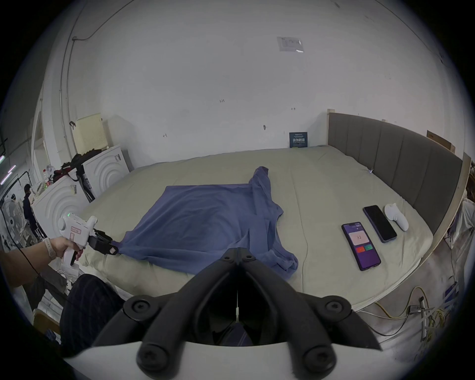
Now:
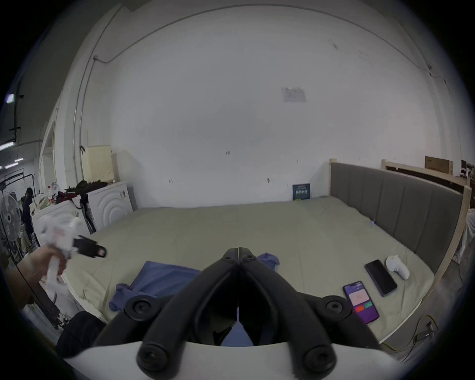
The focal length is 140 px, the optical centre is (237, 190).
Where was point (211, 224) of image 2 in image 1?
[206, 170]
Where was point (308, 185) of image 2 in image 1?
[305, 133]
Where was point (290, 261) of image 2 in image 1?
[287, 198]
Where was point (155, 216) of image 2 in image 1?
[151, 172]
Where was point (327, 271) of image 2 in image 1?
[325, 210]
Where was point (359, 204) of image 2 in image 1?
[357, 154]
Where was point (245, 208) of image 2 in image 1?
[241, 155]
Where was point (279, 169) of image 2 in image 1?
[275, 117]
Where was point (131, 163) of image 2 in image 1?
[123, 126]
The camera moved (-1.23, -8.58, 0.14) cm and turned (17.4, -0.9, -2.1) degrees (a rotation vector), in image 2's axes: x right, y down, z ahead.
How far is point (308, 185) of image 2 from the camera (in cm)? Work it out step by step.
Match in image 1: (305, 133)
Lens distortion: too large to triangulate
Estimated depth ≈ 121.6 cm
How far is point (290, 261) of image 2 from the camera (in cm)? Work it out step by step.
Match in image 1: (287, 198)
Lens distortion: too large to triangulate
Estimated depth ≈ 47.6 cm
